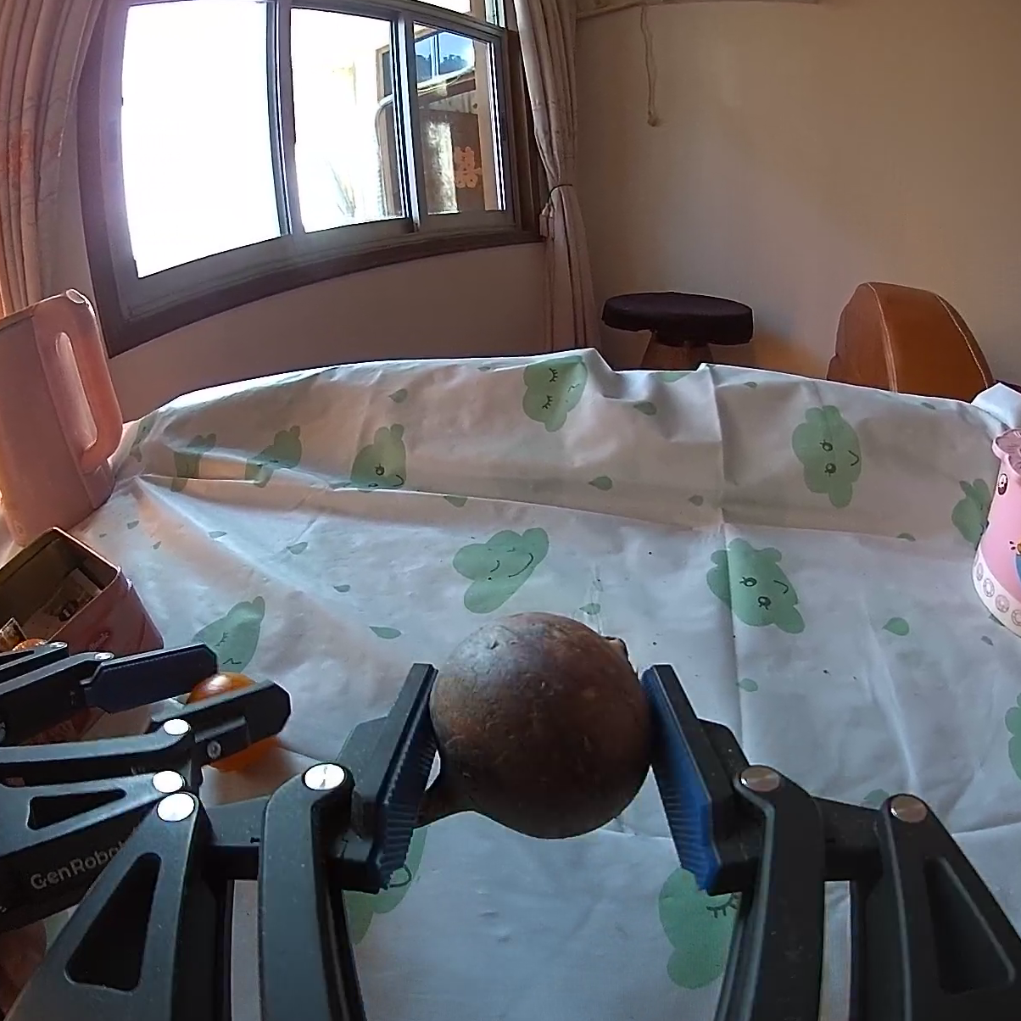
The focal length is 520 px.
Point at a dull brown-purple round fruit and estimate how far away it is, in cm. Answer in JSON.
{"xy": [538, 702], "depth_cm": 9.0}
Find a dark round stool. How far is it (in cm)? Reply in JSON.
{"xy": [684, 324], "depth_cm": 171.9}
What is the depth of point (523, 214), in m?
1.922
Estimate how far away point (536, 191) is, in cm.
188.4
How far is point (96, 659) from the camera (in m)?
0.132
